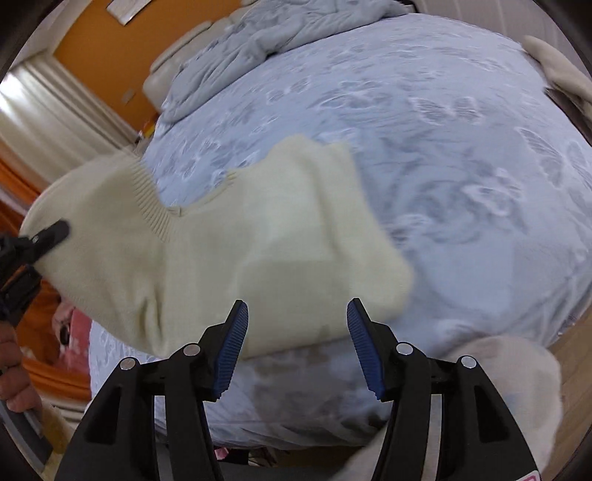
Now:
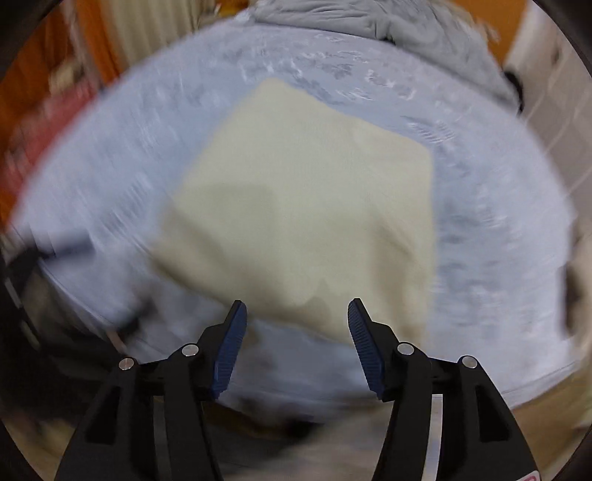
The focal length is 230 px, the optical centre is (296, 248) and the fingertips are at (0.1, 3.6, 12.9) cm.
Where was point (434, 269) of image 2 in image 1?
[404, 210]
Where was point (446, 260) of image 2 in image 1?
[413, 191]
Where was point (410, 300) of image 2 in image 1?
[395, 264]
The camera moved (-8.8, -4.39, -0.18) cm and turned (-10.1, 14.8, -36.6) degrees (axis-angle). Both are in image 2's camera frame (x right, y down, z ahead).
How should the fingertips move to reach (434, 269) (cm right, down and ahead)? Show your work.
Same point in image 1: (404, 210)
Lens distortion: too large to triangulate
Depth ~ 23.0 cm
Right of the camera ~ 15.9 cm
Down from the camera ~ 2.3 cm
Offset = (right, down, depth) - fingertips = (15.9, 2.3, 23.0) - (0.1, 3.6, 12.9) = (15.8, -1.3, 10.1) cm
Between the fingers? no
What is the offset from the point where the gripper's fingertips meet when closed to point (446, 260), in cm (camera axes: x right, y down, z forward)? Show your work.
Same point in image 1: (413, 191)
Lens distortion: too large to triangulate
Depth ~ 23.6 cm
Right of the camera ~ 18.1 cm
Down from the camera ~ 1.4 cm
Offset = (right, down, depth) - fingertips = (18.1, 1.4, 23.6) - (0.1, 3.6, 12.9) = (18.0, -2.2, 10.7) cm
Between the fingers? no
